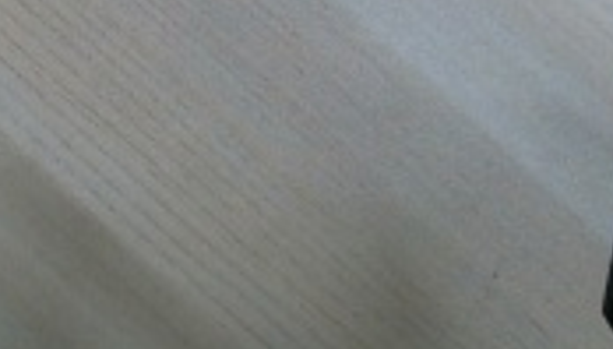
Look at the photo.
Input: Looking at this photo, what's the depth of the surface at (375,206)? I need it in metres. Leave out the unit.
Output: 0.126
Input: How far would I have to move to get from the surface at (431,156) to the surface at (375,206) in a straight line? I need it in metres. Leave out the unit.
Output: 0.012
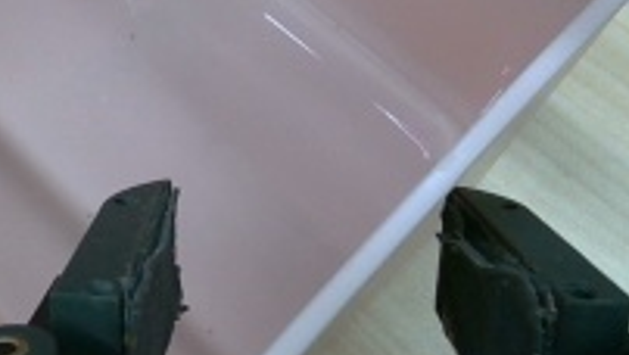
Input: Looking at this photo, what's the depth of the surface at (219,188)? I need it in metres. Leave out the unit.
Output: 0.206
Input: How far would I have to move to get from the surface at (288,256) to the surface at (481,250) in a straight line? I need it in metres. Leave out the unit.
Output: 0.115
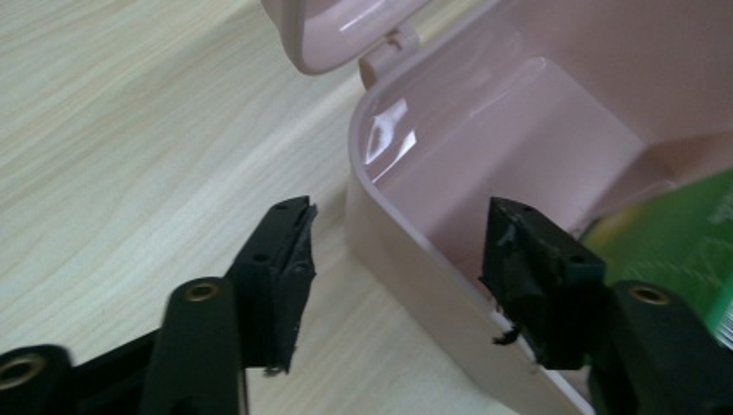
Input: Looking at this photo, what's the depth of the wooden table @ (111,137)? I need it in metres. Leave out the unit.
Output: 0.233
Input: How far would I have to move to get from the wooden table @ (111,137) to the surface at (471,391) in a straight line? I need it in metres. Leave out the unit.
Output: 0.266
